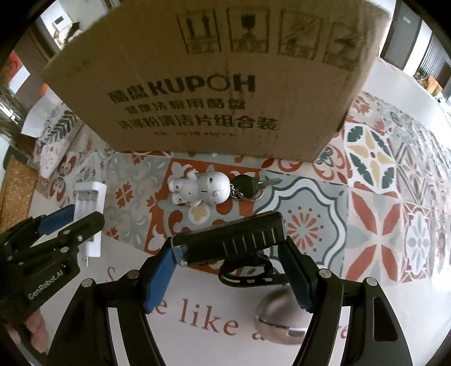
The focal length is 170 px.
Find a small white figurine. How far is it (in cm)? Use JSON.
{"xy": [209, 187], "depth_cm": 13.1}
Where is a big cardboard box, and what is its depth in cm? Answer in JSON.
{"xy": [259, 78], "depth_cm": 7.4}
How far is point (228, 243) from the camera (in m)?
0.098
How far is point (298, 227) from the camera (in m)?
0.138
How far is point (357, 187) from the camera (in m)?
0.142
